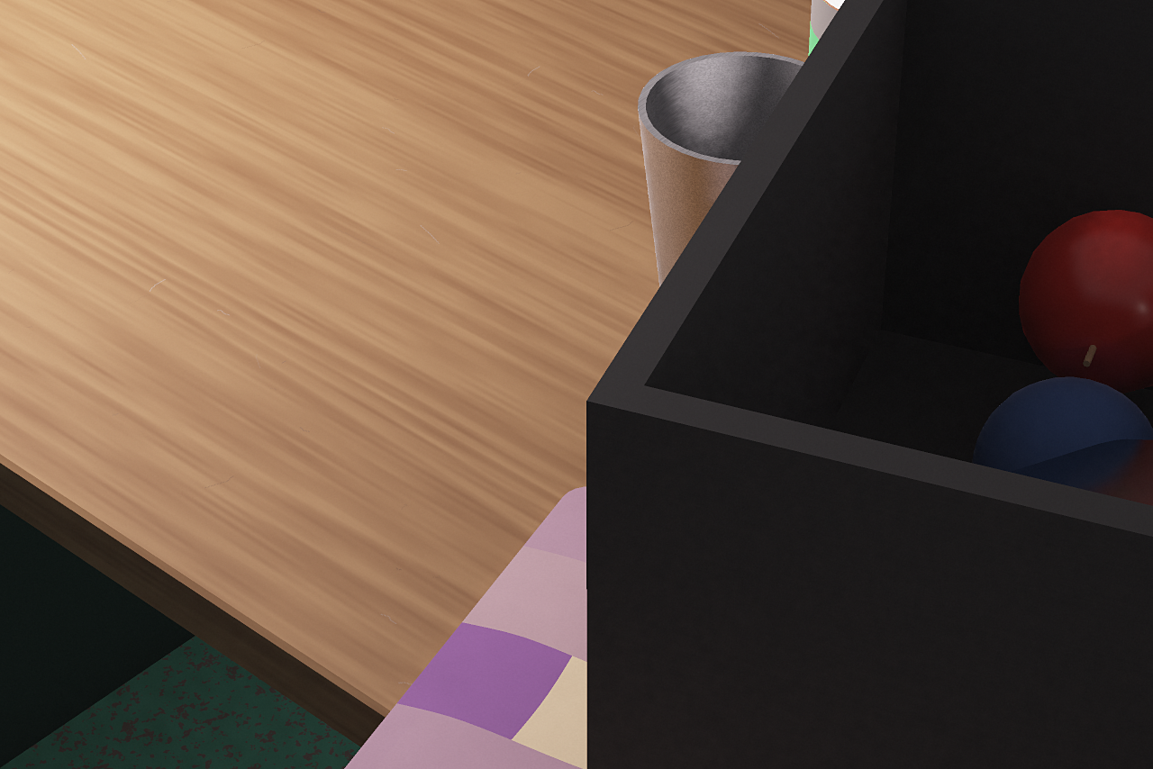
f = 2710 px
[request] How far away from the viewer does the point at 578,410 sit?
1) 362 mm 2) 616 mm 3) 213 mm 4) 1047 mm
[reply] 4
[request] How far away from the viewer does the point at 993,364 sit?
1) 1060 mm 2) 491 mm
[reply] 1
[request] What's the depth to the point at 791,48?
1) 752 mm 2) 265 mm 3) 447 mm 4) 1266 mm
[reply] 4
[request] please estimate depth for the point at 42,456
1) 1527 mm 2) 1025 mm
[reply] 2
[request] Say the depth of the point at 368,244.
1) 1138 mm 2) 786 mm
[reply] 1
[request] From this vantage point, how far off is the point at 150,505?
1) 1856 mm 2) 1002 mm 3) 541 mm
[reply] 2
